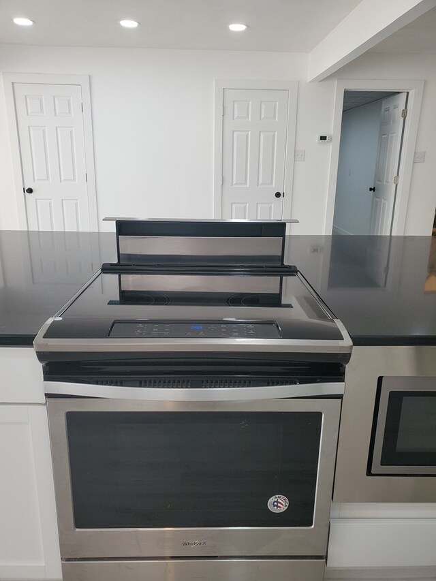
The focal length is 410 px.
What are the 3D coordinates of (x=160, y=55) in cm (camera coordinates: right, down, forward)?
(-56, -228, 400)

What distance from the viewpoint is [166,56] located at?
13.1 feet

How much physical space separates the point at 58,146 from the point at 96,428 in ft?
12.9

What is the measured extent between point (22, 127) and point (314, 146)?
2973 mm

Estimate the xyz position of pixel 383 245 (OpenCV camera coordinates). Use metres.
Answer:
(0.77, -0.21, 1.91)

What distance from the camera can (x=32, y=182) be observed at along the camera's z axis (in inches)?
169

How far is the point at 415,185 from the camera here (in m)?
4.40

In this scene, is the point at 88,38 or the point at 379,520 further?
the point at 88,38

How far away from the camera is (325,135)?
13.9ft

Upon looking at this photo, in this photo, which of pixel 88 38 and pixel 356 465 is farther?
pixel 88 38

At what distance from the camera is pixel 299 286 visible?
1.26 meters

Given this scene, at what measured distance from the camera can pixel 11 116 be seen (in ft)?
13.4

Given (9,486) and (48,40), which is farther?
(48,40)

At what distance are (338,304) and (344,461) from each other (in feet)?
1.31

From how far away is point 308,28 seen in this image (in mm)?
3287

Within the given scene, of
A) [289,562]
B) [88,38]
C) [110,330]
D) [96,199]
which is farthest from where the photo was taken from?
[96,199]

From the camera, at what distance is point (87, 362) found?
93 cm

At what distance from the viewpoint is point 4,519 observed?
3.63 feet

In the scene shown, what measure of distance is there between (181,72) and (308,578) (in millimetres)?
4186

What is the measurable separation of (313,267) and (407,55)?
3.73 metres

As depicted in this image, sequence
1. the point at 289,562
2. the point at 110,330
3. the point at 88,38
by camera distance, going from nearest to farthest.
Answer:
the point at 110,330 → the point at 289,562 → the point at 88,38

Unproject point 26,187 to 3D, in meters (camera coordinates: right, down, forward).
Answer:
(-2.00, -1.07, 4.30)

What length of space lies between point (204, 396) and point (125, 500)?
0.37 metres
